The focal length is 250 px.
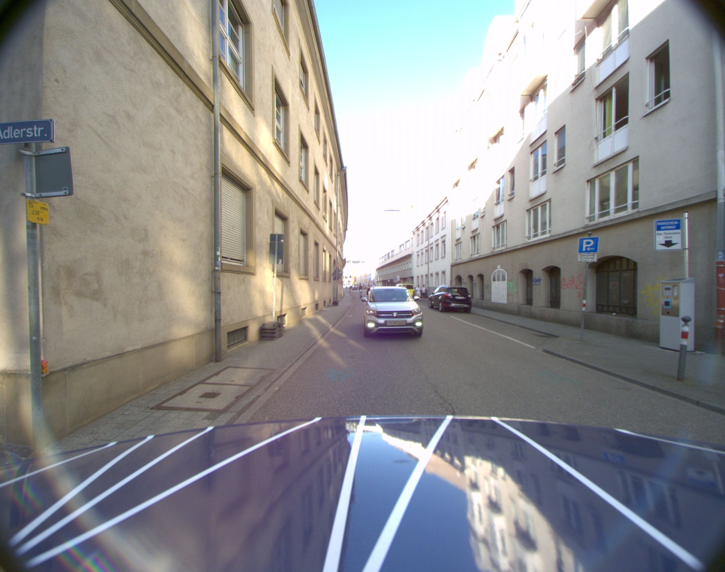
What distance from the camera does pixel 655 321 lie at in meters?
6.70

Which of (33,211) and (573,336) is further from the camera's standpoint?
(573,336)

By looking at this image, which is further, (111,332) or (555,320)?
(555,320)

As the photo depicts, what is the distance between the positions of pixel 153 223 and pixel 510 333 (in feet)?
34.3

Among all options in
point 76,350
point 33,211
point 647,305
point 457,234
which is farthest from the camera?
point 457,234

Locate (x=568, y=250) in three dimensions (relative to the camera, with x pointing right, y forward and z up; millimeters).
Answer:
(7789, 9695, 1448)

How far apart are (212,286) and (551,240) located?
12054 mm

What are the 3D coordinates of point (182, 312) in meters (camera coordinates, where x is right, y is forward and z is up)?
(-3.01, 4.22, -0.39)

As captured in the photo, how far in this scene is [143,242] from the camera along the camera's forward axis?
3529mm

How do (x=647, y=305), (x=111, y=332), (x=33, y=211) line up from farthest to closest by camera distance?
1. (x=647, y=305)
2. (x=111, y=332)
3. (x=33, y=211)

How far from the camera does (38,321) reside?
2412 mm

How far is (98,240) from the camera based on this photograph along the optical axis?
9.65 feet

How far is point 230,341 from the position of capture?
19.1 ft

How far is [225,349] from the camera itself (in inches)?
223

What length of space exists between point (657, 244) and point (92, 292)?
34.6ft

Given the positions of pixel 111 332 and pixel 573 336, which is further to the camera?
pixel 573 336

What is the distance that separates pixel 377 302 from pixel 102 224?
7356mm

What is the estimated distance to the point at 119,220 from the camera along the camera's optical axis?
317cm

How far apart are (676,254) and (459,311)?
9.88 meters

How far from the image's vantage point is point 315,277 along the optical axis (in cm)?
1512

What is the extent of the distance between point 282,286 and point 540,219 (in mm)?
11370

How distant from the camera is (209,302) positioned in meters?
4.92

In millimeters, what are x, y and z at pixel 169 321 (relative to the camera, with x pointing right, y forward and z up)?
(-3027, 3961, -501)
